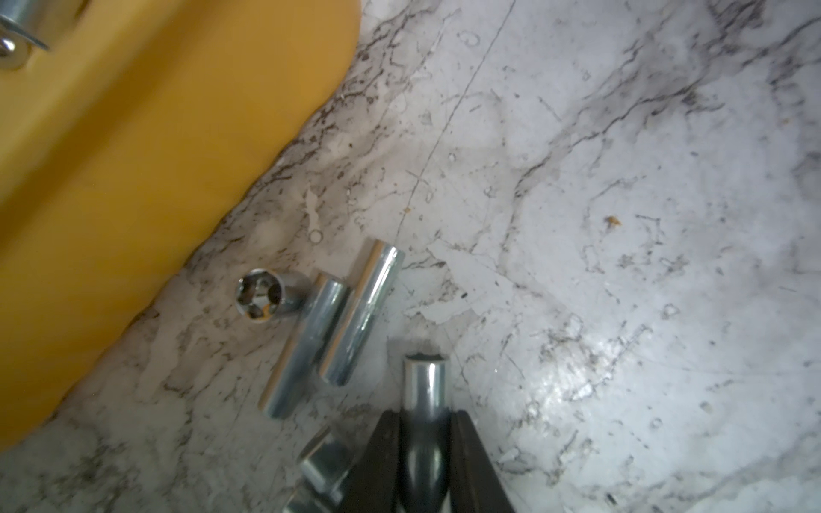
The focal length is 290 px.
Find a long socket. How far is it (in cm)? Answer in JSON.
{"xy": [363, 307], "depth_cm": 9.4}
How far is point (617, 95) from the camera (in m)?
0.098
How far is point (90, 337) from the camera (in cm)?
8.9
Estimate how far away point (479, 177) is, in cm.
9.8
